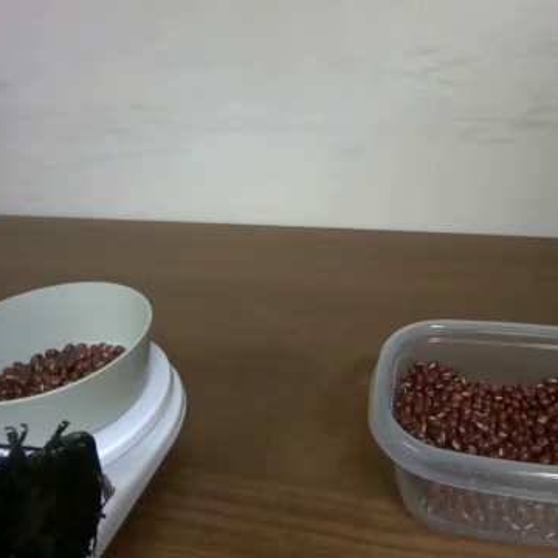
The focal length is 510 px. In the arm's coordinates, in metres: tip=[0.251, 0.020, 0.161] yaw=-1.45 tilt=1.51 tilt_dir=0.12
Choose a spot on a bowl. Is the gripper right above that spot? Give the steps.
Bowl: pixel (76, 312)
Going straight down, the gripper lands: below the image
Error right in the image ≈ -0.190 m
Error up in the image ≈ 0.221 m
Image right, in the arm's axes = (cos(yaw), sin(yaw)) = (cos(-1.45), sin(-1.45)) = (0.121, -0.993)
Image up, in the arm's axes = (-sin(yaw), cos(yaw)) = (0.993, 0.121)
Move = error right · image right + error up · image up = -0.190 · (0.121, -0.993) + 0.221 · (0.993, 0.121) = (0.196, 0.215) m
Goal = tip + move = (0.251, 0.020) + (0.196, 0.215) = (0.447, 0.235) m
Length of the move = √(0.196² + 0.215²) = 0.291 m
Lined up (within 0.02 m)? 0.291 ≥ 0.02, so no
